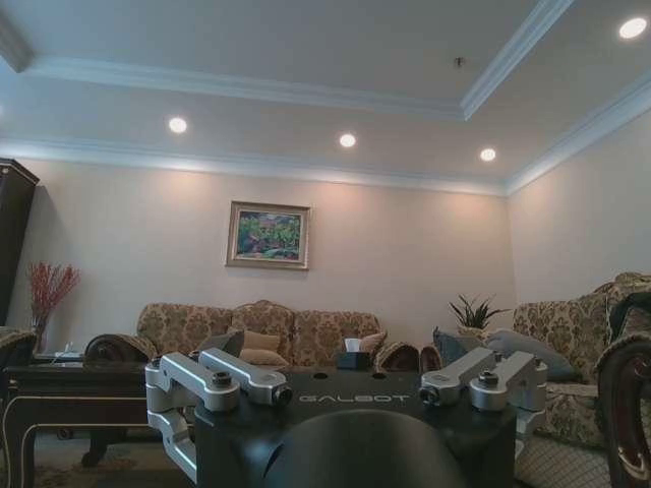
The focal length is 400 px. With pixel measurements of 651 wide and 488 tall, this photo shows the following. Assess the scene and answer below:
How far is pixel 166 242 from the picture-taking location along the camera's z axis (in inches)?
145.62

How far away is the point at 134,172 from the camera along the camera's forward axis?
3.830m

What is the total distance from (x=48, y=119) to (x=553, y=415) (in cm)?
420.9

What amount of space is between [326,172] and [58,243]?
2.591 meters

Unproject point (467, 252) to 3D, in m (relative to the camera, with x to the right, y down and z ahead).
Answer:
(1.528, 0.071, 4.145)

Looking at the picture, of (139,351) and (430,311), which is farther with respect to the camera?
(430,311)

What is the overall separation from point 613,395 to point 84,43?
3.536m

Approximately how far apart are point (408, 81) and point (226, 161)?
1912 millimetres

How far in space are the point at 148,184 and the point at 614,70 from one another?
3913 millimetres

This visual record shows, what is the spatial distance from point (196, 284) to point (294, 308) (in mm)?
922

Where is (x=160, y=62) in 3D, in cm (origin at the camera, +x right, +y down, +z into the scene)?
(-118.6, -135.6, 291.8)

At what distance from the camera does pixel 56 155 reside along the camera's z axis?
3.753 m

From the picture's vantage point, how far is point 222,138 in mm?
3730

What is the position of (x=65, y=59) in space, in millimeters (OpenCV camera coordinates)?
(-1881, -1375, 2905)

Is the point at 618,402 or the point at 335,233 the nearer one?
the point at 618,402

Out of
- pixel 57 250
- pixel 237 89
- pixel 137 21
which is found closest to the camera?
pixel 137 21

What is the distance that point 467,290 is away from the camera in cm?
401.9

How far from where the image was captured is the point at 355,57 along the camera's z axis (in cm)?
283.0

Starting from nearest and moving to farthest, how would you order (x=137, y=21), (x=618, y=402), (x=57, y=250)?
(x=618, y=402), (x=137, y=21), (x=57, y=250)

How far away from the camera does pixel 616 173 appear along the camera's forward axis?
3.020m

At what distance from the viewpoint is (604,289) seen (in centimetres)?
232.7

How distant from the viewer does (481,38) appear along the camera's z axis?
8.617ft

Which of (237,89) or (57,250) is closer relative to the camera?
(237,89)
